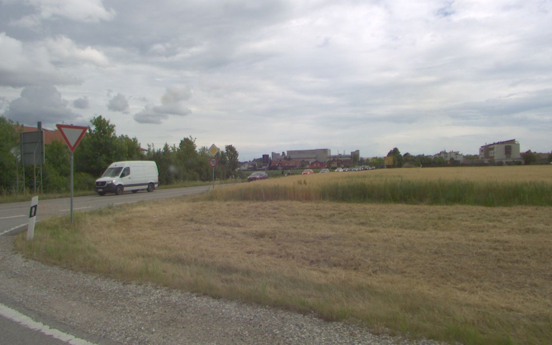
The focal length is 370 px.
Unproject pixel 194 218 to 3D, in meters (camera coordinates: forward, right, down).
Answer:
(11.62, -2.58, 1.38)

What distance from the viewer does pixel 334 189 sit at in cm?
1824

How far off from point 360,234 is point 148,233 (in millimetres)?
5392

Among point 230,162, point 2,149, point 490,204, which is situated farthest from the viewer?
point 230,162

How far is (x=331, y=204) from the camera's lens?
633 inches

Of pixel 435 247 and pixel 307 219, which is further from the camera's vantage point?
pixel 307 219

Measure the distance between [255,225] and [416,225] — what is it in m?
4.56

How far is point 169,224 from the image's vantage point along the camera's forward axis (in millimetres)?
10771

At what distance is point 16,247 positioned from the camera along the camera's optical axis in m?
7.21

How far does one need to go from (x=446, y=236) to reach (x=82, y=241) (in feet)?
27.9

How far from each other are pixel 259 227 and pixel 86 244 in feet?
14.6

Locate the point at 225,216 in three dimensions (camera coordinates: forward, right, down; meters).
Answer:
(12.48, -1.72, 1.40)

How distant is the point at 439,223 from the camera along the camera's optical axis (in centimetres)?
1076

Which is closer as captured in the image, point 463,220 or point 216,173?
point 463,220

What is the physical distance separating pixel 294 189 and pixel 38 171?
89.1 ft

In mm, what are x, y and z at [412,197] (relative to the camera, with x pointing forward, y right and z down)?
(16742, 5987, 1052)

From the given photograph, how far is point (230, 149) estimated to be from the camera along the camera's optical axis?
73.6 m

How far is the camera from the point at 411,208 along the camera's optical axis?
1467 cm

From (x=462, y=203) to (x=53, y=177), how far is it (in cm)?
3447

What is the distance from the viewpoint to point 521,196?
15650 mm

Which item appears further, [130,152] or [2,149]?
[130,152]

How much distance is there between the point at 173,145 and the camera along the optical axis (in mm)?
63699

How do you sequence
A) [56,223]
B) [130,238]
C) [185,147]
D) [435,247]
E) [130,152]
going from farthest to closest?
[185,147] > [130,152] > [56,223] > [130,238] > [435,247]
